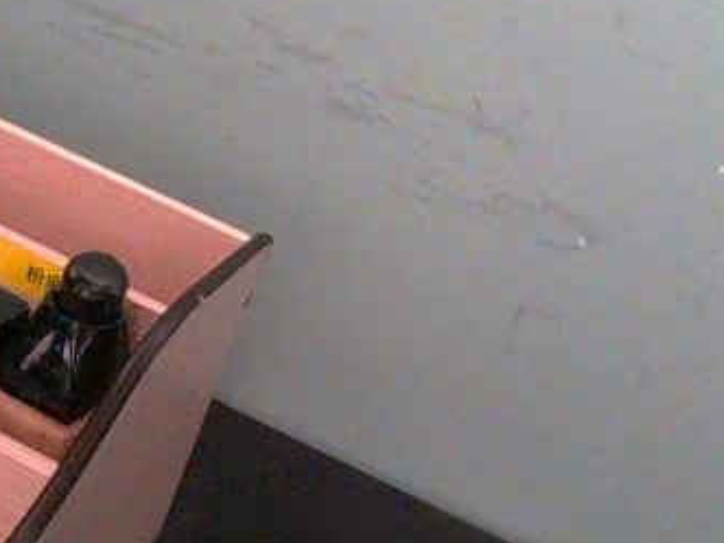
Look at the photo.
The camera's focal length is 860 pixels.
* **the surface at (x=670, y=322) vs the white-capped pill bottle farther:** Not found
